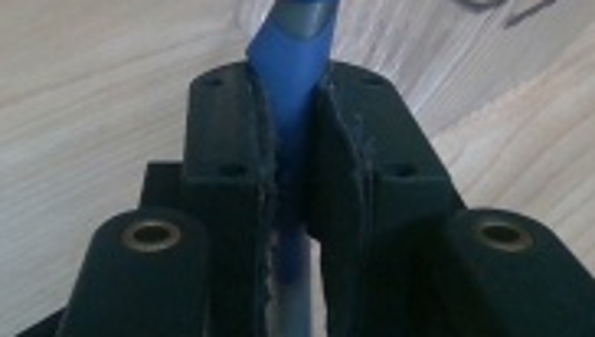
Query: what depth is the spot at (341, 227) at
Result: 8.8 cm
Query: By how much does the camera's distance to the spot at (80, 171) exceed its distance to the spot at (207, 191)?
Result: 15.0 cm
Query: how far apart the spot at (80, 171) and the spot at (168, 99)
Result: 4.0 cm
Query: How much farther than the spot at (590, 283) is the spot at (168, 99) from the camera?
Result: 17.6 cm
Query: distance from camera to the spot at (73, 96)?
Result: 24.0 cm
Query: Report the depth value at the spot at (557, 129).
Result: 27.0 cm
